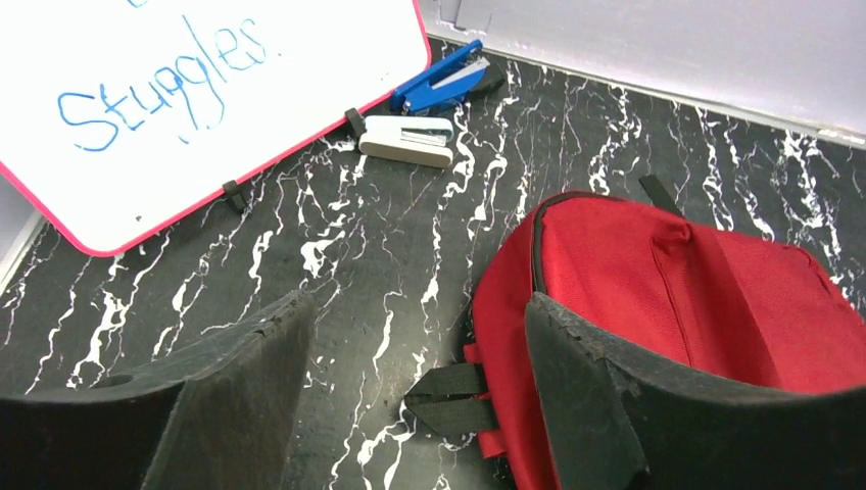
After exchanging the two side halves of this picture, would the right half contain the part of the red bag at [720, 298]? No.
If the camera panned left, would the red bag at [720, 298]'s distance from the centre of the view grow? Yes.
